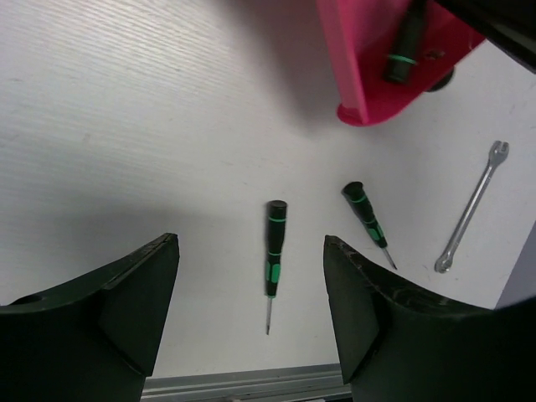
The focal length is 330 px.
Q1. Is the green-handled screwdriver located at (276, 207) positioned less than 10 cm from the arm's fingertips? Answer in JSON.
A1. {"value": false}

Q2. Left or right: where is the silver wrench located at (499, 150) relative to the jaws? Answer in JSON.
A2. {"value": "right"}

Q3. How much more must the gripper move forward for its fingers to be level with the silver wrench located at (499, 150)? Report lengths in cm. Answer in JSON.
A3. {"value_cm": 24.0}

